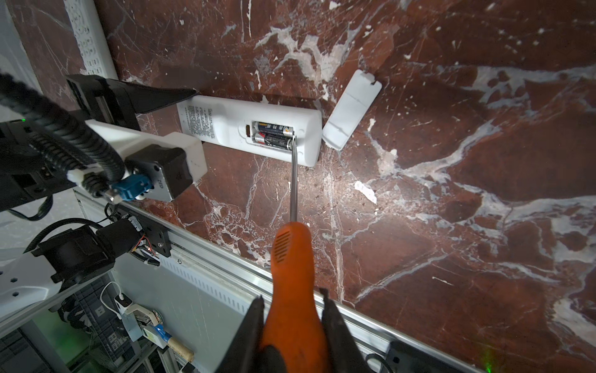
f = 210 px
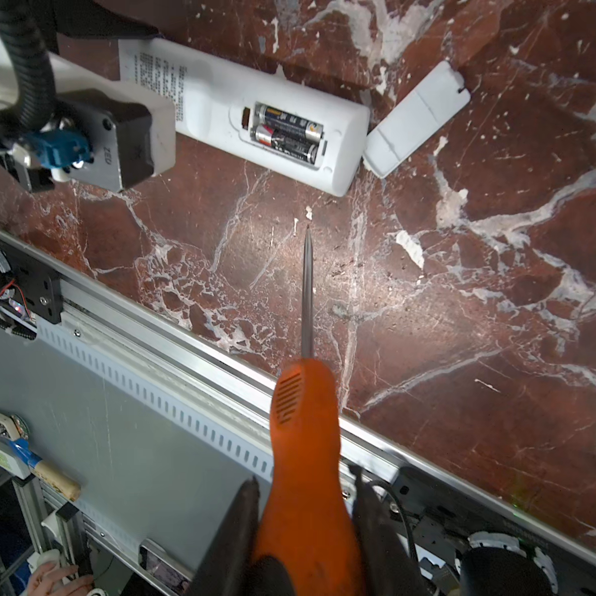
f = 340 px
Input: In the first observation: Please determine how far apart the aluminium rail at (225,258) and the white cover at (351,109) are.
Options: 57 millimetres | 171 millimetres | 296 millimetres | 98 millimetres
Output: 296 millimetres
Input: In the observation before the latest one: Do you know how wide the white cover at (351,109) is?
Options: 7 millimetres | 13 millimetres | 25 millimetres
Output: 25 millimetres
